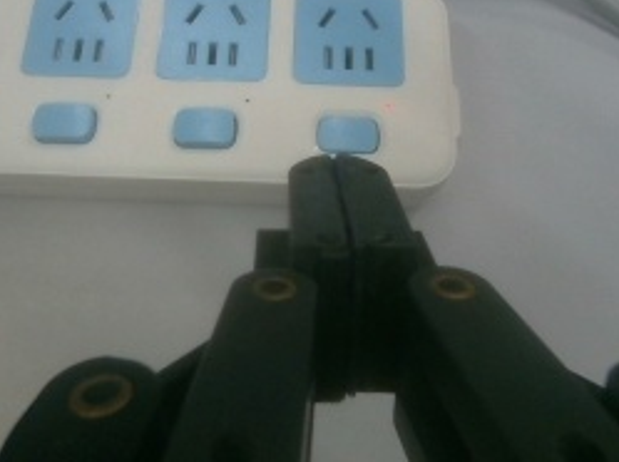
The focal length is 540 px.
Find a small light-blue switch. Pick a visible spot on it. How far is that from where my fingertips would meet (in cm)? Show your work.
Where the fingertips would meet: at (327, 195), depth: about 11.2 cm
Small light-blue switch: at (346, 132), depth: about 16.2 cm
Ahead = object depth - fingertip depth = 16.2 - 11.2 = 5.0 cm
Right of the fingertips: about 1.0 cm
Down from the fingertips: about -1.6 cm
Straight-line distance = sqrt(ahead^2 + right^2 + down^2) = sqrt(5.0^2 + 1.0^2 + (-1.6)^2) = 5.3 cm
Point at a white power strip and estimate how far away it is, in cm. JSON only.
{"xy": [182, 90], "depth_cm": 16.6}
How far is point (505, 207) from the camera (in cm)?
18.5
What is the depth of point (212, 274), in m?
0.177
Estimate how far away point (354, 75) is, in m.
0.168
